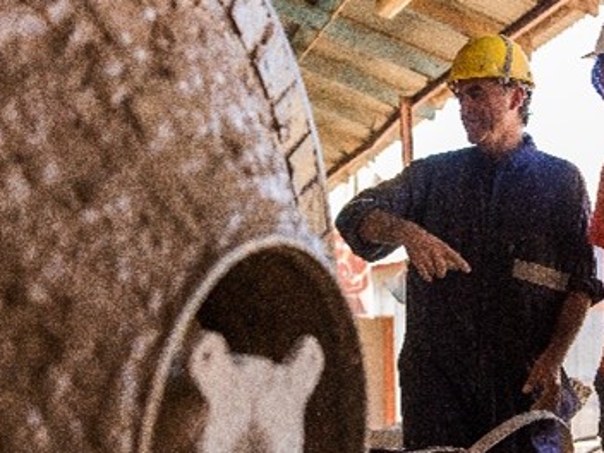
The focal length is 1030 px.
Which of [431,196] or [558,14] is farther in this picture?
[558,14]

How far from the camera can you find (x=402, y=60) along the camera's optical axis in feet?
28.4

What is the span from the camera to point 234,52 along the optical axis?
1.13m

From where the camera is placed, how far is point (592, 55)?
312 centimetres

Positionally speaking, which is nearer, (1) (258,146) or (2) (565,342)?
(1) (258,146)

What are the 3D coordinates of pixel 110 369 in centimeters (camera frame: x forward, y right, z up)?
(85, -16, -12)

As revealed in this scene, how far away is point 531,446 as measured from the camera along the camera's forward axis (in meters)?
2.74

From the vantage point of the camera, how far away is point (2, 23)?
0.92 meters

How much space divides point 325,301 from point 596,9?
5.99m

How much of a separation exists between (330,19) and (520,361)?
226 inches

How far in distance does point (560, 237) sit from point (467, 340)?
1.30 feet

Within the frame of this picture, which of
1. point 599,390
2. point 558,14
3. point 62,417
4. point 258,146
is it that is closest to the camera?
point 62,417

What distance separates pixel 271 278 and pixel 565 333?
1.93 m

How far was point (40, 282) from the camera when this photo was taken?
86cm

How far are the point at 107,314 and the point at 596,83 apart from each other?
2385 millimetres

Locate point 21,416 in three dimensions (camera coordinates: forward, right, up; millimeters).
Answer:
(840, -224, -152)

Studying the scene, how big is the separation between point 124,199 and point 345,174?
11.7m

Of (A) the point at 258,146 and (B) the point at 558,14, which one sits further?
(B) the point at 558,14

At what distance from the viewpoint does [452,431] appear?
2.88 meters

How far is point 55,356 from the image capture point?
2.80ft

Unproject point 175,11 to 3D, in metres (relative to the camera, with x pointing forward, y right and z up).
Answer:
(1.06, -0.13, 0.22)

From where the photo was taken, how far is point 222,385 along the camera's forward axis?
944 mm

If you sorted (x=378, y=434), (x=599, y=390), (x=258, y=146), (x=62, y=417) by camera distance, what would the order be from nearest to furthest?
(x=62, y=417) → (x=258, y=146) → (x=599, y=390) → (x=378, y=434)
